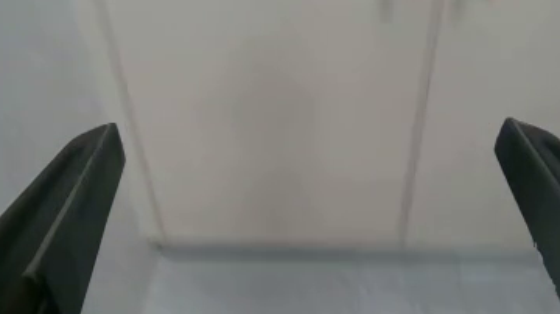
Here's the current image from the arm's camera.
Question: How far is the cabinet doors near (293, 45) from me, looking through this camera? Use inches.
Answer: 24.6 inches

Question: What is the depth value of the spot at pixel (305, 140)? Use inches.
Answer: 28.3 inches

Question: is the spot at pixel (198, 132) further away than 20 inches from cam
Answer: Yes

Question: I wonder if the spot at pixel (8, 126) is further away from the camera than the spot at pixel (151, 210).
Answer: No

